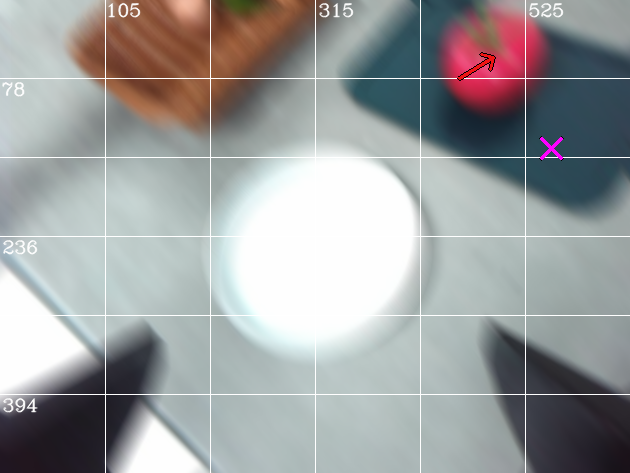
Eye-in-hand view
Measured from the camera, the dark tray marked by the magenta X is 380 mm away.
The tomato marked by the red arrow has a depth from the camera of 356 mm.
